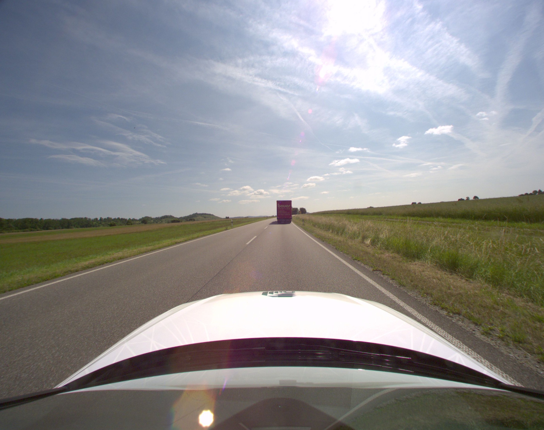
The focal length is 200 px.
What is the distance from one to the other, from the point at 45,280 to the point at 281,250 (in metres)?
7.05

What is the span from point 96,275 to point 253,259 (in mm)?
4377

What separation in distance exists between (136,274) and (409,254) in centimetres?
841

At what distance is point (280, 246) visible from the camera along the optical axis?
971 centimetres

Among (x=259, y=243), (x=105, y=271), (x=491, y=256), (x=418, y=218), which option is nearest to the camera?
(x=491, y=256)

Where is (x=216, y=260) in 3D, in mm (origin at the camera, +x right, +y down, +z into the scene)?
(-2074, 1581, 7070)

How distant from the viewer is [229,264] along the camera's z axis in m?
6.37

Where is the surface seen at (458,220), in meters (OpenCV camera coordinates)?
(12.79, 0.50, 14.25)

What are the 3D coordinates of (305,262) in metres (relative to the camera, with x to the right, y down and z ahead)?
(0.95, 1.52, 6.41)

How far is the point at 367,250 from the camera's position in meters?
7.97

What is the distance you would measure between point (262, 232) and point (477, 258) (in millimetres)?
14383

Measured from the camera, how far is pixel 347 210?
1671 inches

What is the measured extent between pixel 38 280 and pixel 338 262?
812 centimetres

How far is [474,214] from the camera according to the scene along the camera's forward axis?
14.2 meters

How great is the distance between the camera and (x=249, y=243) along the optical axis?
1080 cm

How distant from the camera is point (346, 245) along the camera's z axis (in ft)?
31.8

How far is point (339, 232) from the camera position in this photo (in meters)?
15.2

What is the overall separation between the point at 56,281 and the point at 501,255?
453 inches

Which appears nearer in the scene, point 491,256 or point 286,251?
point 491,256

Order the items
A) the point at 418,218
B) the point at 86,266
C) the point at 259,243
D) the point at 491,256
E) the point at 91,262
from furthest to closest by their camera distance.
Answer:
1. the point at 418,218
2. the point at 259,243
3. the point at 91,262
4. the point at 86,266
5. the point at 491,256

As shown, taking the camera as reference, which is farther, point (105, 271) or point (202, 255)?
point (202, 255)

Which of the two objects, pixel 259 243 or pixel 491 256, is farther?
pixel 259 243

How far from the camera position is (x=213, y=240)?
1285 cm
